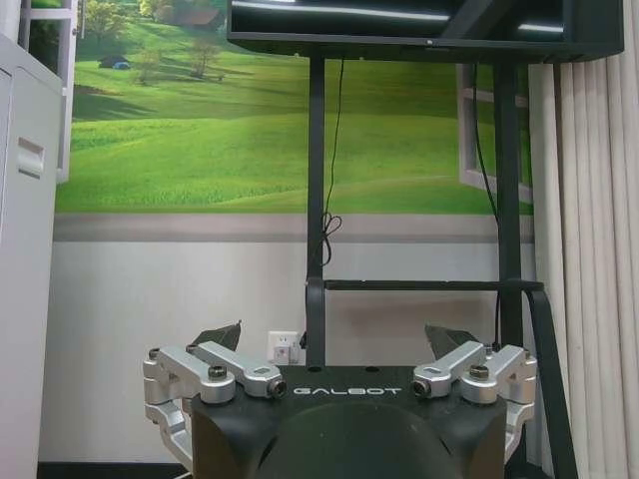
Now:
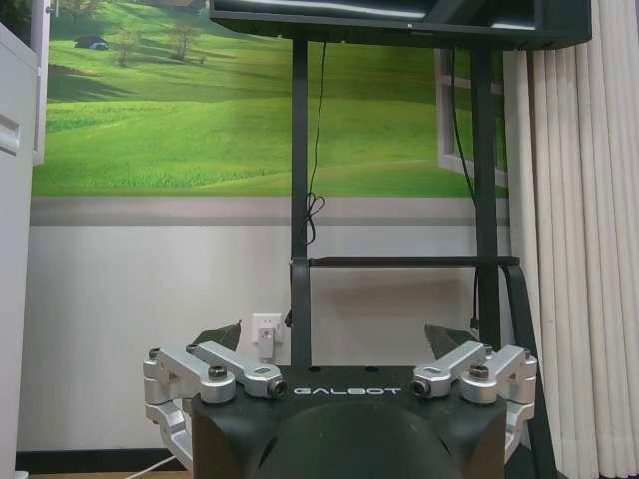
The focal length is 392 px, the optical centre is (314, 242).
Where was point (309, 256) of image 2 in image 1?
[324, 277]
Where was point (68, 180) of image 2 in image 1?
[90, 196]
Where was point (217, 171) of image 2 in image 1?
[234, 187]
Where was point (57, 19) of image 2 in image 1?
[82, 41]
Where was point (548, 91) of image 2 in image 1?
[576, 104]
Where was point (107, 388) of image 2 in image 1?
[125, 402]
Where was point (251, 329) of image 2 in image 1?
[267, 347]
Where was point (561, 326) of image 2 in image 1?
[589, 352]
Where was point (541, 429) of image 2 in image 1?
[567, 464]
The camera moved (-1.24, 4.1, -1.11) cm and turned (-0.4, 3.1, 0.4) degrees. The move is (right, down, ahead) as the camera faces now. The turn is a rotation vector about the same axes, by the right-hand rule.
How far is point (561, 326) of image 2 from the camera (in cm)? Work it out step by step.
Same point in image 1: (589, 352)
Lens distortion: small
With the camera's turn undone = (589, 352) rotated by (0.4, -3.1, -0.4) degrees = (559, 343)
Parallax in y = 343 - 326 = 17 px
Pixels from centre = 343 - 242 = 101 px
Depth = (focal length · move down - pixels from centre · move ahead) / parallax = (392 · 4.1 - 101 · (-1.11)) / 17 = (1607.2 - (-112.11)) / 17 = 1719.31 / 17 = 101.1 cm
